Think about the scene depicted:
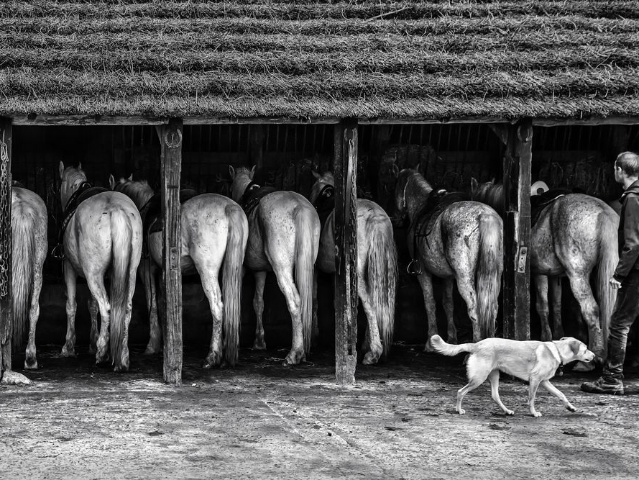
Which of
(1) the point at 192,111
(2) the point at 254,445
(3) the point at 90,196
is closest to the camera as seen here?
(2) the point at 254,445

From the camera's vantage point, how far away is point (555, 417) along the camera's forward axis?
25.2 feet

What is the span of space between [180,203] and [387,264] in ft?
7.79

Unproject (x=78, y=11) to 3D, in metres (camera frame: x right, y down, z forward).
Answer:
(-2.61, -2.47, 9.73)

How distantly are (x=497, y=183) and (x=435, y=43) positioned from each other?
2191mm

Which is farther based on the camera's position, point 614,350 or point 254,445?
point 614,350

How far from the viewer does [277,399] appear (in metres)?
8.34

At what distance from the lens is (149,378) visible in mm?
9127

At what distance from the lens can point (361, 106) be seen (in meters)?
8.62

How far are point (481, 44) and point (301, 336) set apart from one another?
144 inches

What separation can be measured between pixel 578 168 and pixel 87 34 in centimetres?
641

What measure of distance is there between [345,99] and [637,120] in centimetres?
294

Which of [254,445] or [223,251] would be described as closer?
[254,445]

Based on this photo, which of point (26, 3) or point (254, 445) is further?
point (26, 3)

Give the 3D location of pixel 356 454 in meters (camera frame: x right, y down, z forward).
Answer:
(0.27, 1.58, 6.63)

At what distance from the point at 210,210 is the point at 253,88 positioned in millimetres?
1556

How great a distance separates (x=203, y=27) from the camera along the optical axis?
31.4 feet

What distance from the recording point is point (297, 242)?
9773 millimetres

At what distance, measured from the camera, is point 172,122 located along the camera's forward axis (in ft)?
28.6

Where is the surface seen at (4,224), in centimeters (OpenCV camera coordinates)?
(-305, -15, 871)

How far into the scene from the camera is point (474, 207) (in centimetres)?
969

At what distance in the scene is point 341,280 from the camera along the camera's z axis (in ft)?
29.5

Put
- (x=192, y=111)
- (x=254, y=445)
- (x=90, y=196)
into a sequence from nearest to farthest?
(x=254, y=445)
(x=192, y=111)
(x=90, y=196)
